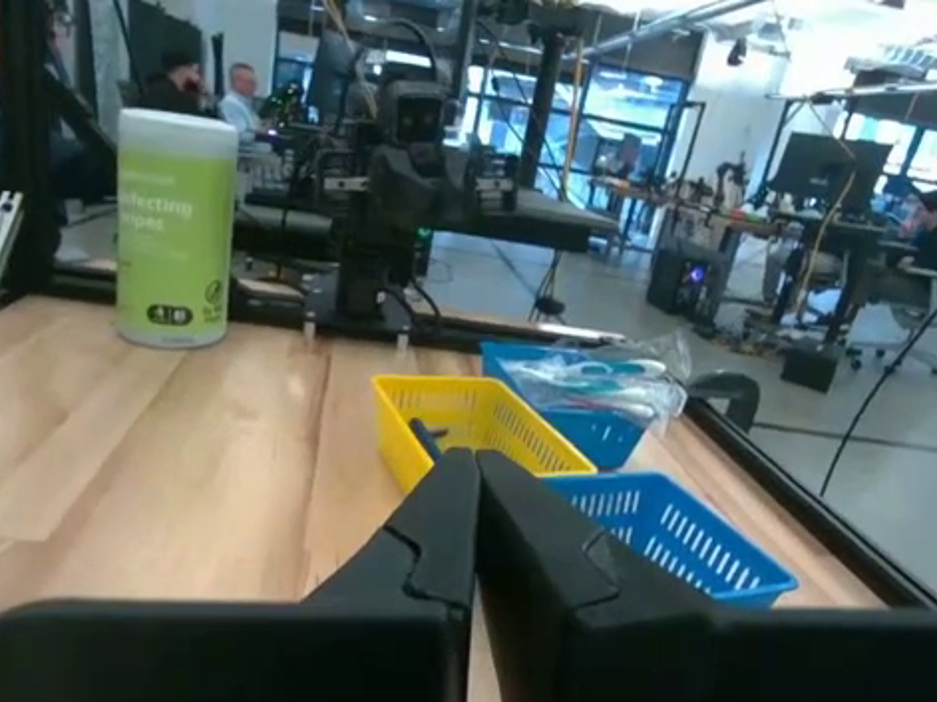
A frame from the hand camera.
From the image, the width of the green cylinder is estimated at 0.10 m.
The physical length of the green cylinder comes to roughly 0.21 m.
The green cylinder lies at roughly 0.56 m from the camera.
